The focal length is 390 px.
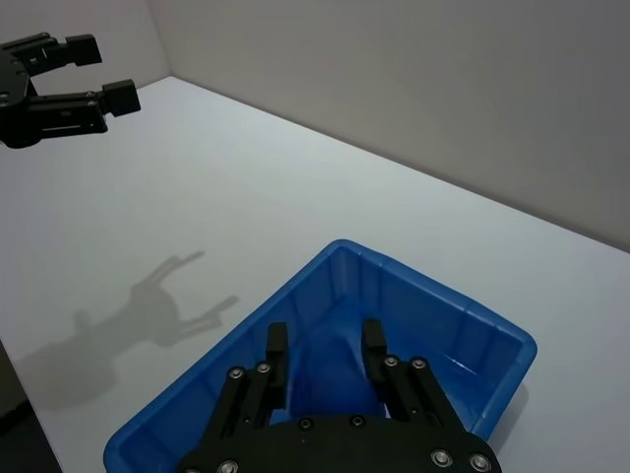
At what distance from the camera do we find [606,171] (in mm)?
376

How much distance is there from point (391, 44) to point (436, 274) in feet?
0.91

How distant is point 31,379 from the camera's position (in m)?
0.36

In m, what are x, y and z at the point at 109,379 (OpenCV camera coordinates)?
(-0.185, 0.130, 0.351)

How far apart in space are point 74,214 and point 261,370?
0.51m

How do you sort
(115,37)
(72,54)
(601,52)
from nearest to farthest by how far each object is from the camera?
(72,54) → (601,52) → (115,37)

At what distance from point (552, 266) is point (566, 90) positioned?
0.562ft

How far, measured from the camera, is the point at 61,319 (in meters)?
0.41

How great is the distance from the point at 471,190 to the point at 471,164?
3.8 cm

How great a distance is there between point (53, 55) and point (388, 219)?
1.164ft

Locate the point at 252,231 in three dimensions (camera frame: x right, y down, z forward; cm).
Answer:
(-7.5, -0.8, 48.2)

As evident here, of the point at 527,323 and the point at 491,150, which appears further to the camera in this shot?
the point at 491,150

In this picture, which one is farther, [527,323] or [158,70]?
[158,70]

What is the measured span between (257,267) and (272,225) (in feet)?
0.23

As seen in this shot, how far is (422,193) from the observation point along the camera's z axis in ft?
1.62

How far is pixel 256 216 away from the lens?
1.644 feet

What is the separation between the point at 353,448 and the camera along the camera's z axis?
0.10 metres

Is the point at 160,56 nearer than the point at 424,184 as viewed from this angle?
No

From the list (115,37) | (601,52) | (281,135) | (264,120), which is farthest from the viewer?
(115,37)

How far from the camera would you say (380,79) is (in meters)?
0.50

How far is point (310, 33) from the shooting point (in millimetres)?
535

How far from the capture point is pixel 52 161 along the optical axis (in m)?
0.66

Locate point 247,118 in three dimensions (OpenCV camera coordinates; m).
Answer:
(-0.116, -0.209, 0.685)
